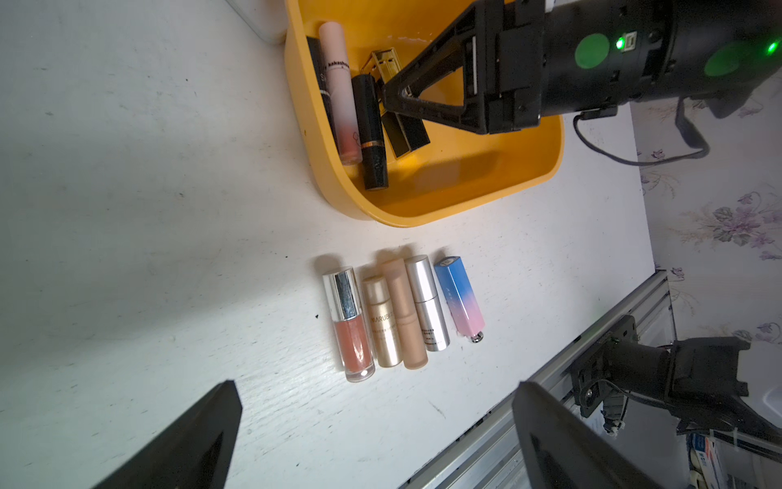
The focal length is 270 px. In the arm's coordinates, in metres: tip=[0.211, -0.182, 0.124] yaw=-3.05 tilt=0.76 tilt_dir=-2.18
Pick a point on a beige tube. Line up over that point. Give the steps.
Beige tube: at (411, 337)
Spot straight below the gripper: (301, 331)
Gap right in the image ≈ 0.081 m
Gap up in the image ≈ -0.010 m
Image right, in the arm's axes = (cos(yaw), sin(yaw)) = (cos(-3.05), sin(-3.05)) = (-0.996, -0.091)
Image up, in the arm's axes = (-sin(yaw), cos(yaw)) = (0.091, -0.996)
Move = gap right × image right + gap up × image up = 0.081 × (-0.996, -0.091) + (-0.010) × (0.091, -0.996) = (-0.082, 0.003) m
New position = tip + move = (0.211, -0.182) + (-0.082, 0.003) = (0.129, -0.179) m
Distance to move = √((-0.082)² + 0.003²) = 0.082 m
Already lined up (within 0.02 m)? 0.082 ≥ 0.02, so no
